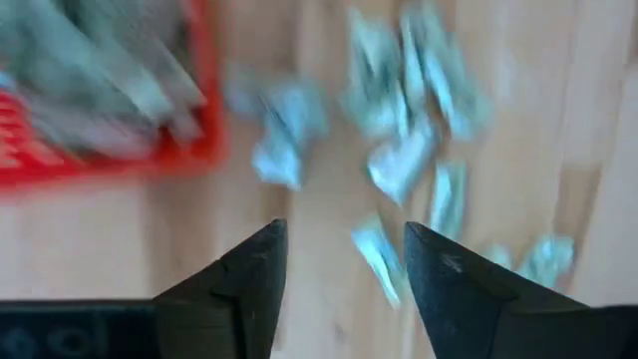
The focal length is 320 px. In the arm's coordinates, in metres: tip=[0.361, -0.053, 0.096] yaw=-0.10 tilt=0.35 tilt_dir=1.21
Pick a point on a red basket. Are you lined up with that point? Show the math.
Red basket: pixel (34, 165)
Spot straight below the gripper: (323, 211)
Error right in the image ≈ -0.142 m
Error up in the image ≈ 0.028 m
Image right, in the arm's axes = (cos(yaw), sin(yaw)) = (cos(-0.10), sin(-0.10)) = (0.995, -0.100)
Image up, in the arm's axes = (-sin(yaw), cos(yaw)) = (0.100, 0.995)
Move = error right × image right + error up × image up = -0.142 × (0.995, -0.100) + 0.028 × (0.100, 0.995) = (-0.138, 0.042) m
Target = tip + move = (0.361, -0.053) + (-0.138, 0.042) = (0.223, -0.011) m
Distance to move = √((-0.138)² + 0.042²) = 0.144 m
Lined up (within 0.02 m)? 0.144 ≥ 0.02, so no
